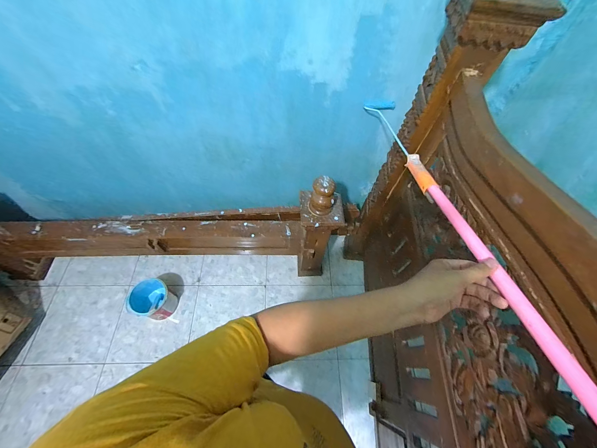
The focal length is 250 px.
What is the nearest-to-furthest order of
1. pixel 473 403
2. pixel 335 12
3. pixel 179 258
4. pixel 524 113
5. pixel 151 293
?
pixel 473 403 → pixel 335 12 → pixel 524 113 → pixel 151 293 → pixel 179 258

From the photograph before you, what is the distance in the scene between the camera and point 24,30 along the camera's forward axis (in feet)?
2.424

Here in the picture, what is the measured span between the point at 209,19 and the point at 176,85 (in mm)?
267

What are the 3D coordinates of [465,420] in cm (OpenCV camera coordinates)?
(34.0, 39.8, 50.9)

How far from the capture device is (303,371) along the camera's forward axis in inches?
49.68

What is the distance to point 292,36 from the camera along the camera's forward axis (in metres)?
0.731

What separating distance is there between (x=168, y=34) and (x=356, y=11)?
52.6cm

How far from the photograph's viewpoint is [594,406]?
229mm

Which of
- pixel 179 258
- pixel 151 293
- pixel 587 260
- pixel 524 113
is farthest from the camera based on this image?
pixel 179 258

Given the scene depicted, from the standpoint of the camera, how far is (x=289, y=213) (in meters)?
1.277

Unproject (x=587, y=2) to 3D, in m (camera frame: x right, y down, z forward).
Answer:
(0.775, -0.592, 0.672)

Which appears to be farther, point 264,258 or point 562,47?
point 264,258

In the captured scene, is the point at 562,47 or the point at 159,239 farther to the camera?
the point at 159,239

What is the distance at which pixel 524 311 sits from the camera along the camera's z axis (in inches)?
11.88

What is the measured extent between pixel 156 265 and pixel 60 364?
62.3cm

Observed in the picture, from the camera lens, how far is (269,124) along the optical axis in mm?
1014

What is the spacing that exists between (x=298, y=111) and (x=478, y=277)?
0.835m

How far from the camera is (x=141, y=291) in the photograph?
51.48 inches

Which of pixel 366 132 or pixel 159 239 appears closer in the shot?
pixel 366 132

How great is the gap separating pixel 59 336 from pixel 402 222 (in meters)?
1.763

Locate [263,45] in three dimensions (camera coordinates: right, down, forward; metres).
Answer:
(-0.104, -0.534, 0.751)

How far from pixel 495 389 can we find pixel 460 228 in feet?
0.971

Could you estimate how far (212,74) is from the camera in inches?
32.09
